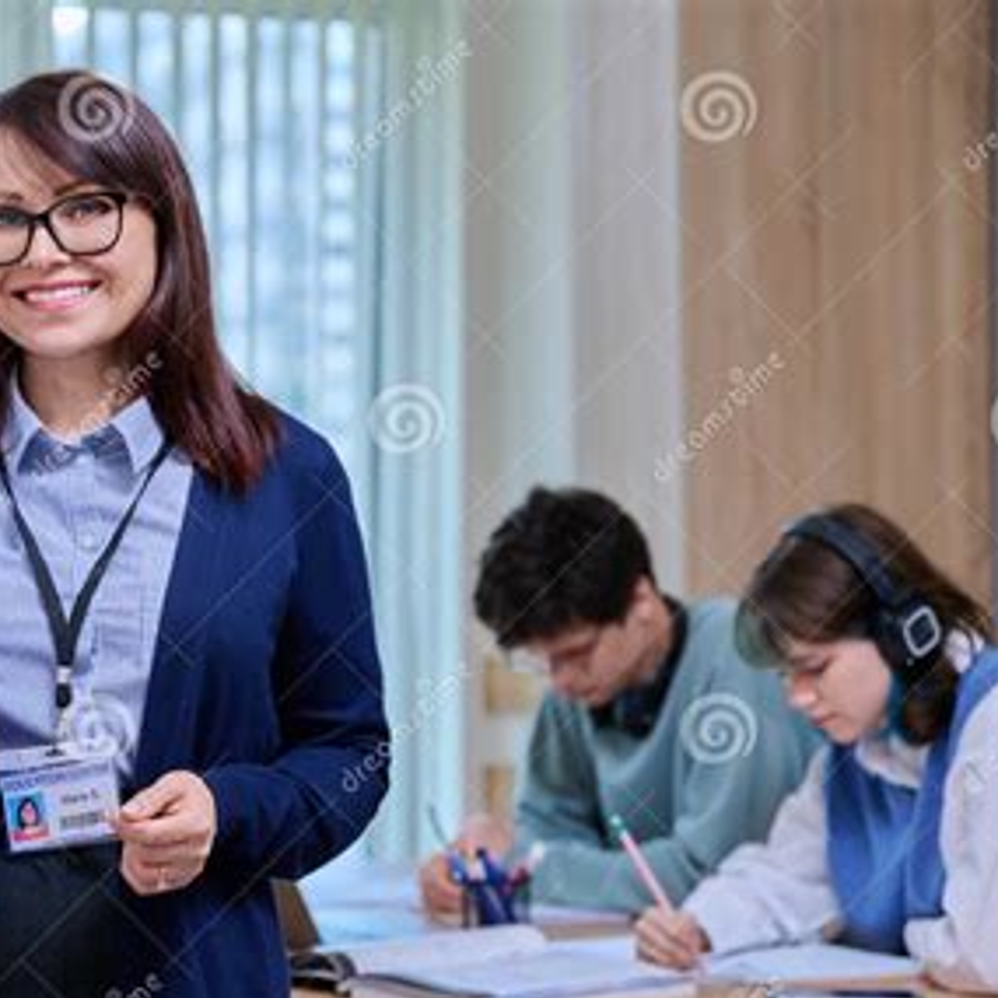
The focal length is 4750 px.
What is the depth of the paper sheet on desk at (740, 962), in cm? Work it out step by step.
Opposite edges: (591, 953), (918, 968)
Actual size ≈ 29.1 cm
Size in the image = √((918 - 591)² + (968 - 953)²) = 327 px
Depth = focal length · actual size / size in the image = 4750 · 29.1 / 327 = 422.7 cm
